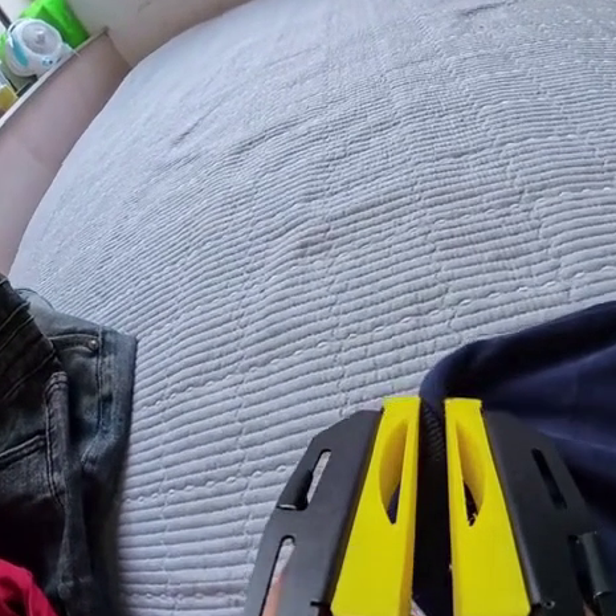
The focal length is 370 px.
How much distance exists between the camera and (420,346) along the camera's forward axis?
0.660 feet

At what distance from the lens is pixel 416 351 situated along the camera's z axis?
7.89 inches

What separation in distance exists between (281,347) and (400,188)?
146mm

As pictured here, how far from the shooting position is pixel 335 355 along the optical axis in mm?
224

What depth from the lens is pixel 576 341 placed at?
0.154 m

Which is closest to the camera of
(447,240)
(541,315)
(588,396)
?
(588,396)

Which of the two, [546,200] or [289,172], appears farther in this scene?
[289,172]

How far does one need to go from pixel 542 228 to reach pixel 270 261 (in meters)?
0.199

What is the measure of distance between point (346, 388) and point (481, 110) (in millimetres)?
277

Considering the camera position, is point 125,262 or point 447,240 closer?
point 447,240

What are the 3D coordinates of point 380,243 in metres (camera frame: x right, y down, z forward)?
(0.048, -0.046, 0.258)

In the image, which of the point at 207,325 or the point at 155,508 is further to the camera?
the point at 207,325

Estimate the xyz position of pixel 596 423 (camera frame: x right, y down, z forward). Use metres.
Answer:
(0.133, 0.051, 0.132)

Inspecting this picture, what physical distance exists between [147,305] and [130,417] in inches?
4.26

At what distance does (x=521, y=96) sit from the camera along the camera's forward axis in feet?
0.952

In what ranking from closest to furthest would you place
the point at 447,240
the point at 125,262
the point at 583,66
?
1. the point at 447,240
2. the point at 583,66
3. the point at 125,262

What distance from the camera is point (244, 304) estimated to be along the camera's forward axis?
287 millimetres

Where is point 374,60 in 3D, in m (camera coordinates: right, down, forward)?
(0.059, -0.327, 0.442)

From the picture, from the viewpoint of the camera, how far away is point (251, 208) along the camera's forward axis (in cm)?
35.2

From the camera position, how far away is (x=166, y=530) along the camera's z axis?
0.733 ft

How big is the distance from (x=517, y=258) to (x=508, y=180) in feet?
0.240

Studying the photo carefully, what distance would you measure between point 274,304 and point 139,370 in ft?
0.465

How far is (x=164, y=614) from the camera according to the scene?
0.194 m
